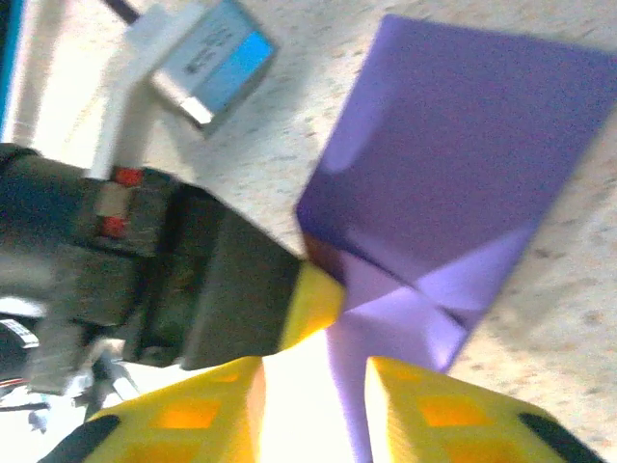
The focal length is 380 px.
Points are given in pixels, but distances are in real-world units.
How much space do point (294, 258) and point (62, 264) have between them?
0.071 m

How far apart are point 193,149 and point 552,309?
20.7 cm

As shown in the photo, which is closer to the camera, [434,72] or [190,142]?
[434,72]

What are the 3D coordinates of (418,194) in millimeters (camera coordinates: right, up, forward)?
(44, 16, 151)

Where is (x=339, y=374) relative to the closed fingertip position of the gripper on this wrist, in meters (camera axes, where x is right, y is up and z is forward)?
(0.012, -0.029, 0.078)

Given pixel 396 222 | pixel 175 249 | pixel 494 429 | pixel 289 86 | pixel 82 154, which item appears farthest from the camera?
pixel 82 154

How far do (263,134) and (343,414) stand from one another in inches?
5.67

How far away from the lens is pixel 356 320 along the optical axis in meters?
0.167

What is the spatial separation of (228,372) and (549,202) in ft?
0.375

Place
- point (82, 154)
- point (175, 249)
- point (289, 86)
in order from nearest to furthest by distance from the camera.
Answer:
point (175, 249)
point (289, 86)
point (82, 154)

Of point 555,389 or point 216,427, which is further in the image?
point 555,389

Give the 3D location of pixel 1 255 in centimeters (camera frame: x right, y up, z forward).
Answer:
(-9.3, -0.6, 11.3)

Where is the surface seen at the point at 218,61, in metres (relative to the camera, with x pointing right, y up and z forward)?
(-0.031, 0.059, 0.127)

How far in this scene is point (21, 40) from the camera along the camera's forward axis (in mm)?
428

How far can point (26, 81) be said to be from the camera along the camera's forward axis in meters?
0.416

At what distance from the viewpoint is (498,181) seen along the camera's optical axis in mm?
134

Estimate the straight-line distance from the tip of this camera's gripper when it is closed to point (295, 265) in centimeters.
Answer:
5.1

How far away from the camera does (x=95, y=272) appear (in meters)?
0.100

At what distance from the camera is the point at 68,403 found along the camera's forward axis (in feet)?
1.059

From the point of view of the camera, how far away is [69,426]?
324mm

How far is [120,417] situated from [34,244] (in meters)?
0.079

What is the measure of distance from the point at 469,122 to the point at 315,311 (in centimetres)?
9.2

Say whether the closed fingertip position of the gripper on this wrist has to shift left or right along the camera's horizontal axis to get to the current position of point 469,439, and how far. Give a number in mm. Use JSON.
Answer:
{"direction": "right", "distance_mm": 23}

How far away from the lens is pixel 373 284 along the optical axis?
162mm

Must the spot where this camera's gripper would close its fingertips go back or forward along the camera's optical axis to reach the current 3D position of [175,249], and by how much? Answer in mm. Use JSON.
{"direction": "forward", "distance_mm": 37}

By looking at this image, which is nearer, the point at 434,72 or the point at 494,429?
the point at 494,429

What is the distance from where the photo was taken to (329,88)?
17.8cm
